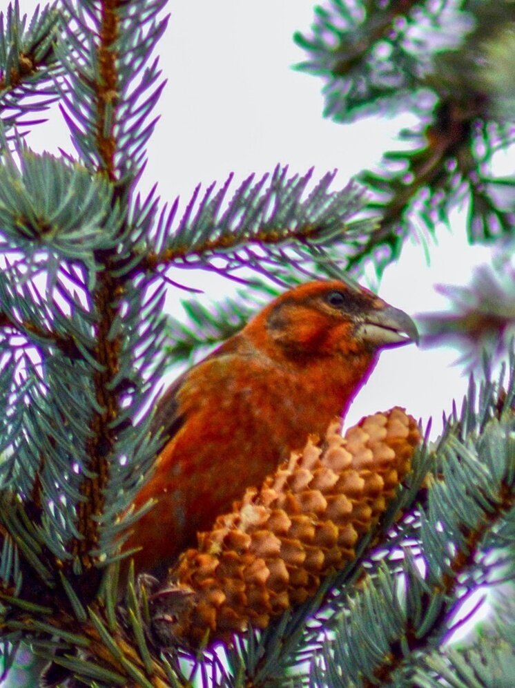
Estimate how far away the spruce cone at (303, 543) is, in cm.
337.5
